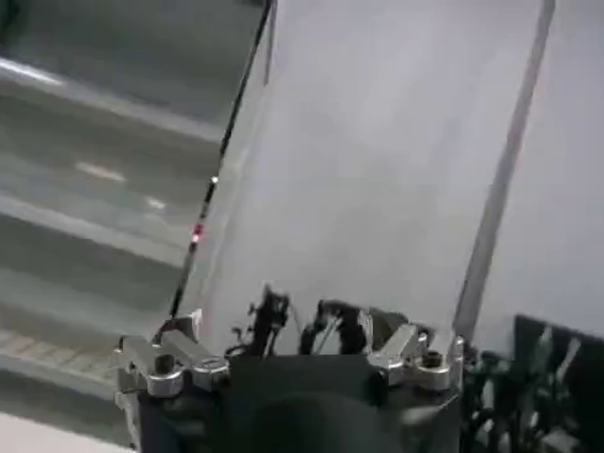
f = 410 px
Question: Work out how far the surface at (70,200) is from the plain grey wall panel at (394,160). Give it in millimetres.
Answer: about 1262 millimetres

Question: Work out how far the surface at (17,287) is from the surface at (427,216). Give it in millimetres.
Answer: about 1573 millimetres

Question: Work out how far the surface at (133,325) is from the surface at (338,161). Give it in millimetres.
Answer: about 1006 millimetres

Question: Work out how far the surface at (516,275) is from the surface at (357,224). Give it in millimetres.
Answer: about 723 millimetres

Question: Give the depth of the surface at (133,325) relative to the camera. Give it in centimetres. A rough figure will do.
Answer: about 134 centimetres

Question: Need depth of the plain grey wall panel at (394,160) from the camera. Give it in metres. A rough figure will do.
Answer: about 1.74 metres

